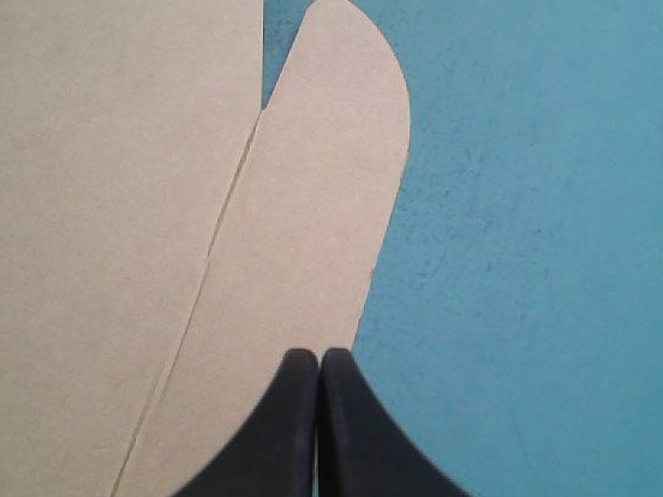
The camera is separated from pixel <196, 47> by 39.4 centimeters.
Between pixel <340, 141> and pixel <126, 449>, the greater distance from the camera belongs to pixel <340, 141>.
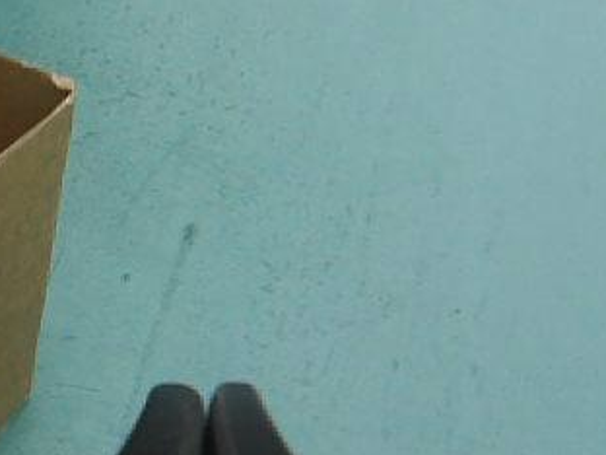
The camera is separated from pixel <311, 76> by 50.7 centimeters.
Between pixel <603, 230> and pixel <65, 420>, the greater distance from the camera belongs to pixel <603, 230>.
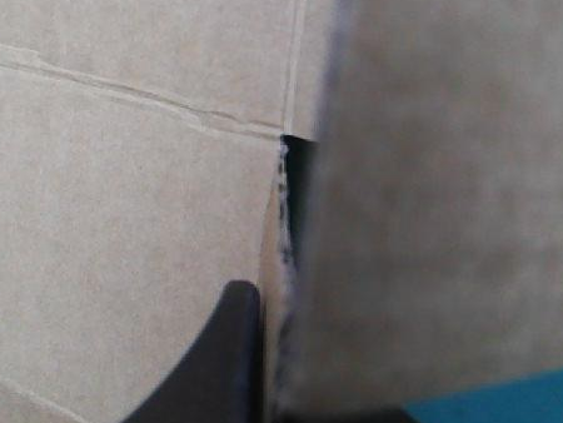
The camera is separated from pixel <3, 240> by 23.2 centimeters.
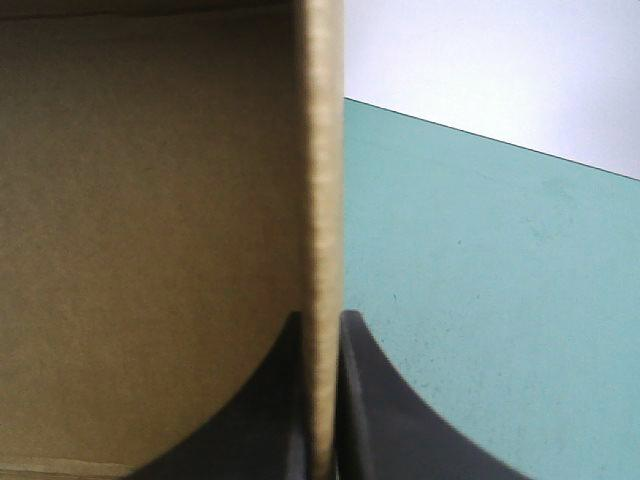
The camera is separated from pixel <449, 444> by 6.8 centimeters.
